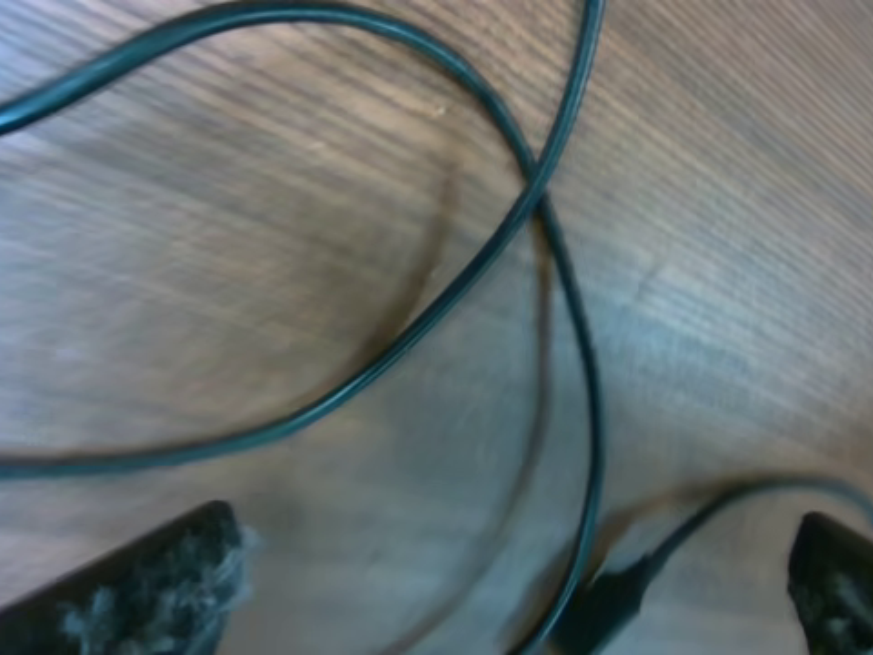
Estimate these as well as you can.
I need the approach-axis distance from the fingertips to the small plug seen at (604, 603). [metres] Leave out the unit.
0.048
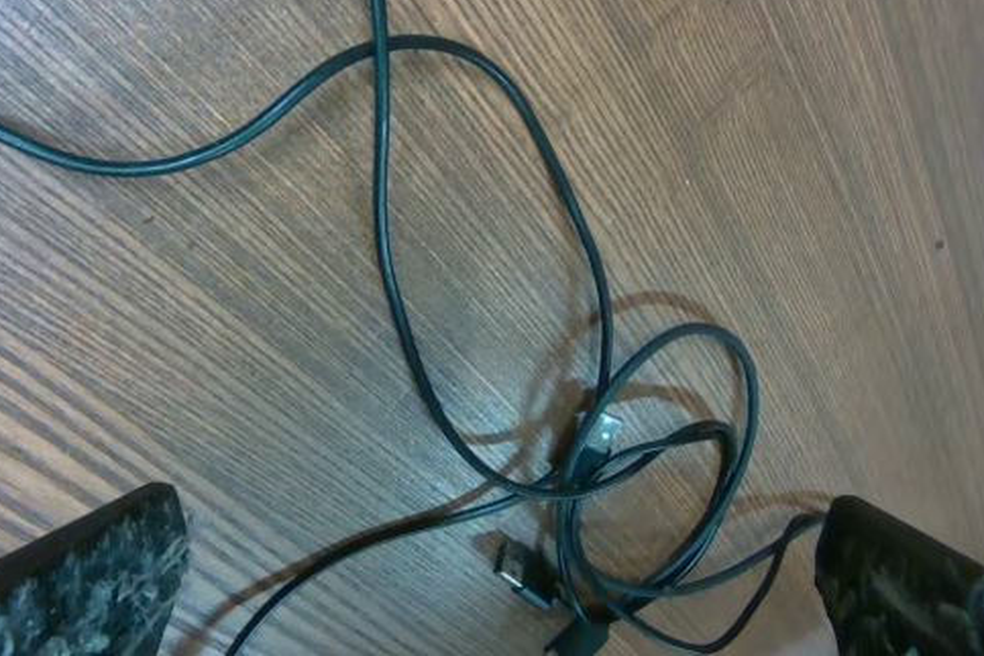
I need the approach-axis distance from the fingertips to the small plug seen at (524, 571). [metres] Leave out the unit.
0.097
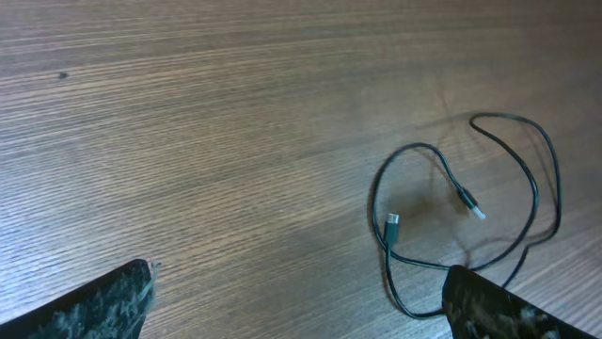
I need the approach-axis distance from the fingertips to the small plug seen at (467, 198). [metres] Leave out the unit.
0.170
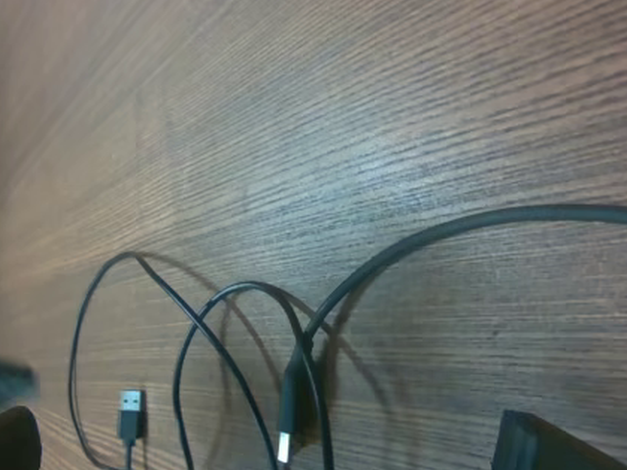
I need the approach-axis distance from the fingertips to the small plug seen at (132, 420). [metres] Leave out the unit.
0.159
